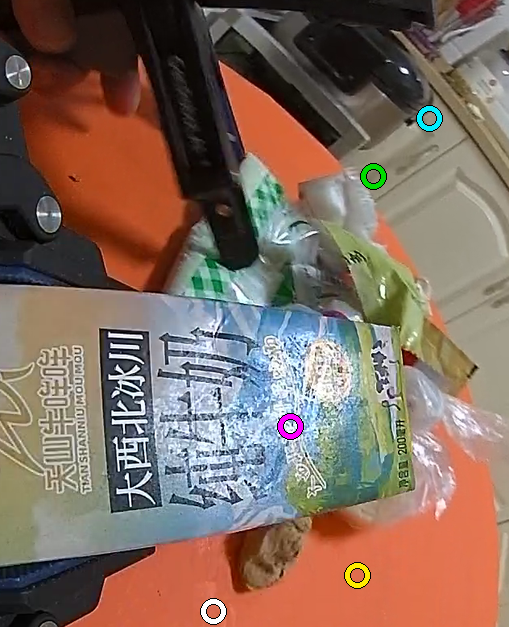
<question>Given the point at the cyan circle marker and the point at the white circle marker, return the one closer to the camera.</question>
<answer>the point at the white circle marker</answer>
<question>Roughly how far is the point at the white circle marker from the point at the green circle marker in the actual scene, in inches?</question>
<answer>51.7 inches</answer>
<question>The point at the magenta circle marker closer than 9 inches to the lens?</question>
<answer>yep</answer>
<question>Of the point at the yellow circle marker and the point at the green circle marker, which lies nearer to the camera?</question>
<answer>the point at the yellow circle marker</answer>
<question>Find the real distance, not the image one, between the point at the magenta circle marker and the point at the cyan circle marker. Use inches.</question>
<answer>50.7 inches</answer>
